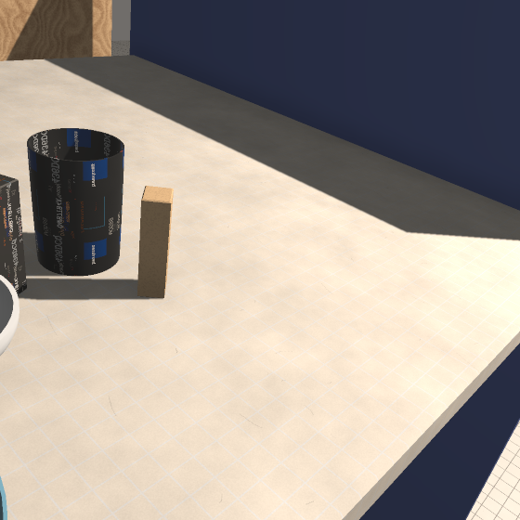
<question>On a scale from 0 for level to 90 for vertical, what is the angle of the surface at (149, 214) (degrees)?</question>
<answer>90 deg.</answer>
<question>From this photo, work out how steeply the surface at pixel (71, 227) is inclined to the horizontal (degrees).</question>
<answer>89 deg.</answer>
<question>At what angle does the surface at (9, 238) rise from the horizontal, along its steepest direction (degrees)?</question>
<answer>90 deg.</answer>
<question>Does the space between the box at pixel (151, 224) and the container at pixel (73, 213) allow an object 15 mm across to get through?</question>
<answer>Yes.</answer>
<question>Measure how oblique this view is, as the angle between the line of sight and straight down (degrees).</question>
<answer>60 deg.</answer>
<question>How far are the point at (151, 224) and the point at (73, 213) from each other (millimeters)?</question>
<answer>59 mm.</answer>
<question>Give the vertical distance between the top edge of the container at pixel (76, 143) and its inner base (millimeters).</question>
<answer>90 mm.</answer>
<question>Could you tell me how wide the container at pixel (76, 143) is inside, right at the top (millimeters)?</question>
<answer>63 mm.</answer>
